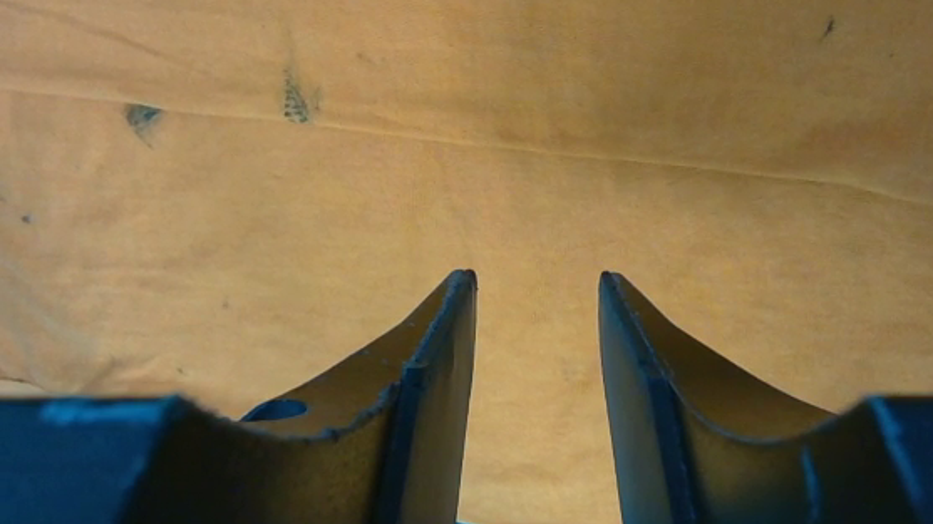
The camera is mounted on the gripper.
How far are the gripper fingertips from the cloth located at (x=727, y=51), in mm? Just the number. 67
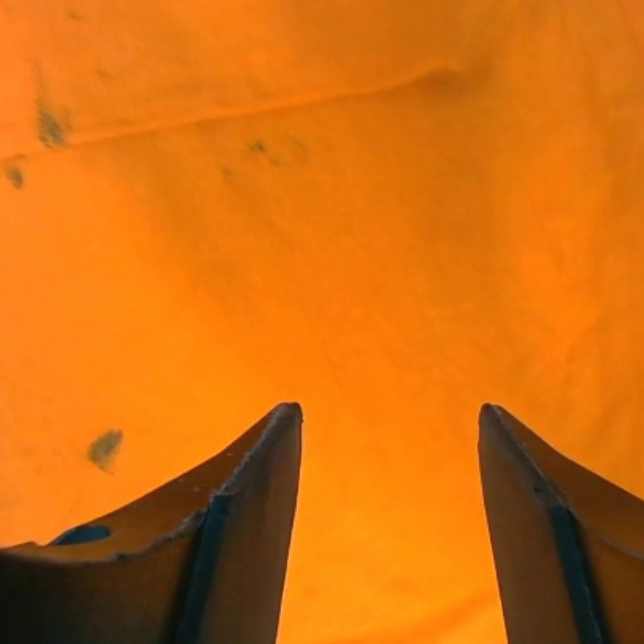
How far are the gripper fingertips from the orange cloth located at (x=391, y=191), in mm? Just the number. 110
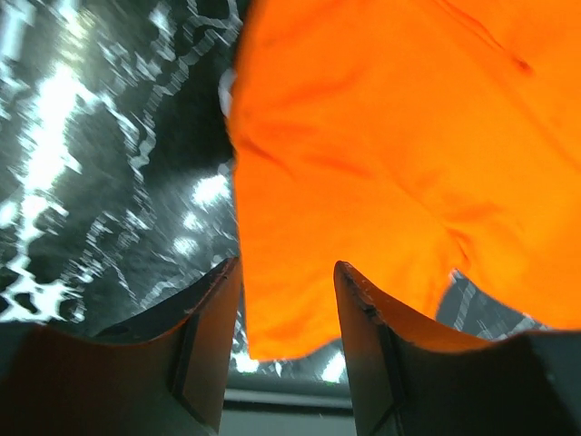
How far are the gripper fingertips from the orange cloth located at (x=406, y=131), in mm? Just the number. 121
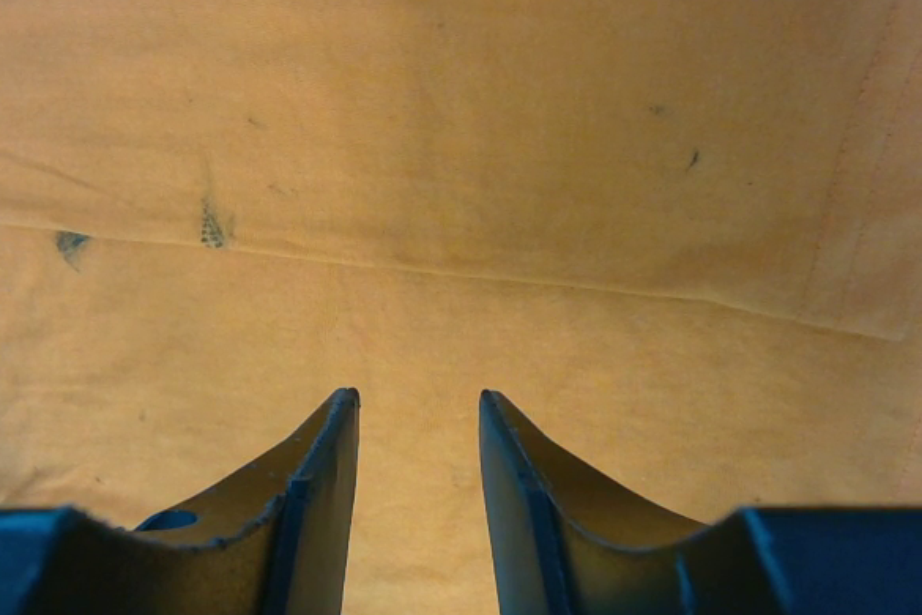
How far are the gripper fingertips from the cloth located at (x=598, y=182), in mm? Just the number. 70
